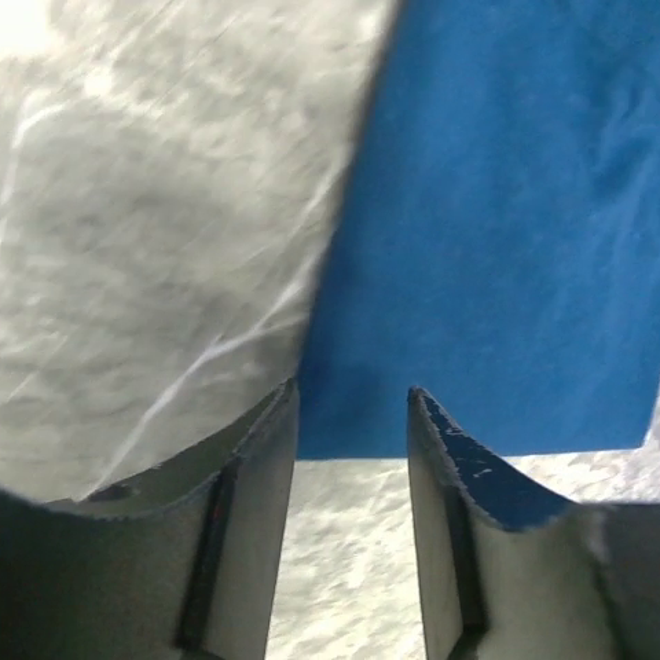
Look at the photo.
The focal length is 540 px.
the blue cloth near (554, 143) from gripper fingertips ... 13.0 centimeters.
